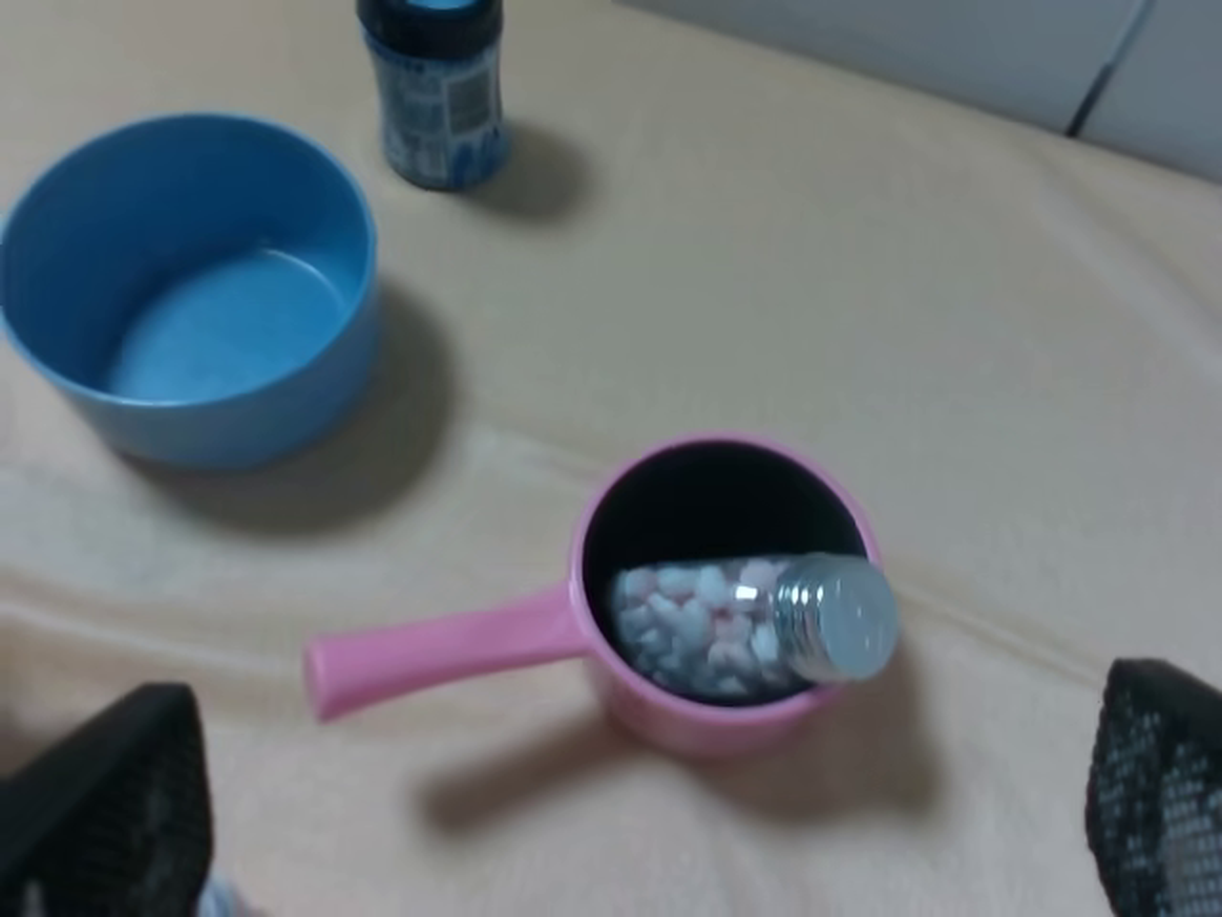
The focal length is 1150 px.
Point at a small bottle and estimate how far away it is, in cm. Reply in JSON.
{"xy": [434, 48], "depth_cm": 39.3}
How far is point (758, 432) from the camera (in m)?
0.405
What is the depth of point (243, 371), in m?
0.402
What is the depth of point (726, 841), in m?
0.335
